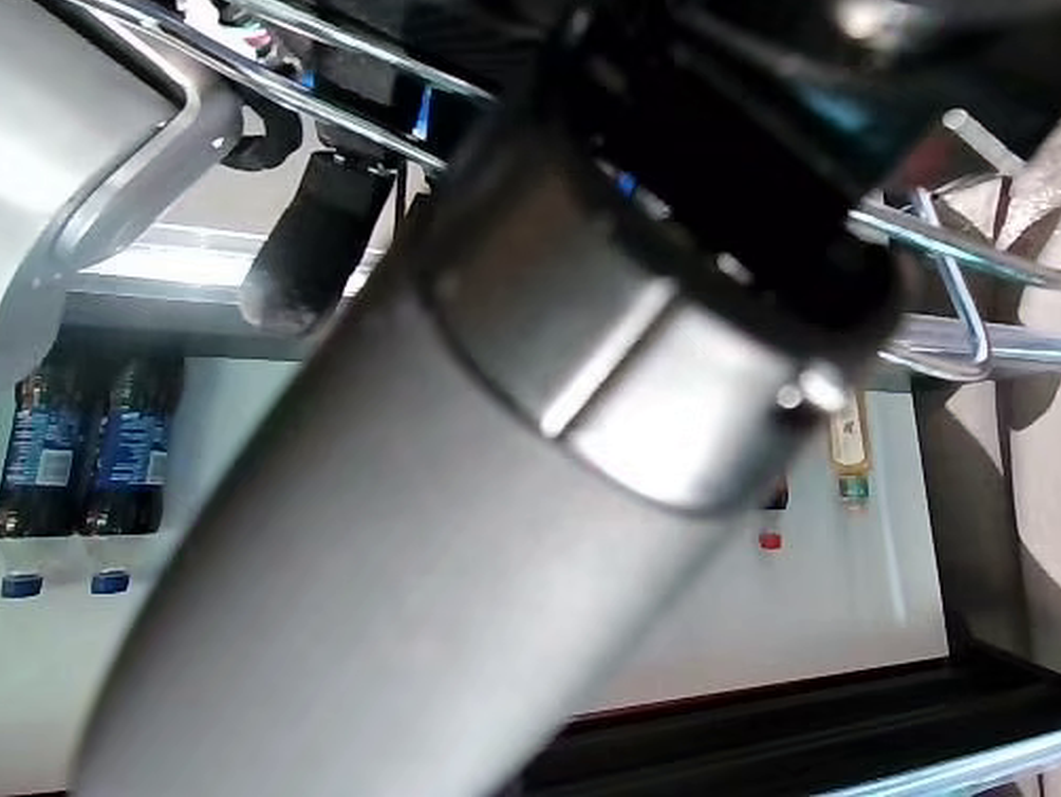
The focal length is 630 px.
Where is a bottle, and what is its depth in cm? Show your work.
Pixel: (30, 516)
Edge pixels: (14, 597), (66, 357)
Span in pixels = sqrt((66 - 14)**2 + (597 - 357)**2) = 246 px
Real span ~ 21.7 cm
Distance = focal length * real span / span in pixels = 630 * 21.7 / 246 = 55.6 cm
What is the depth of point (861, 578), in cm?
85.4
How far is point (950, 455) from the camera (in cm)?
108.9
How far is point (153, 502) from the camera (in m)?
0.591
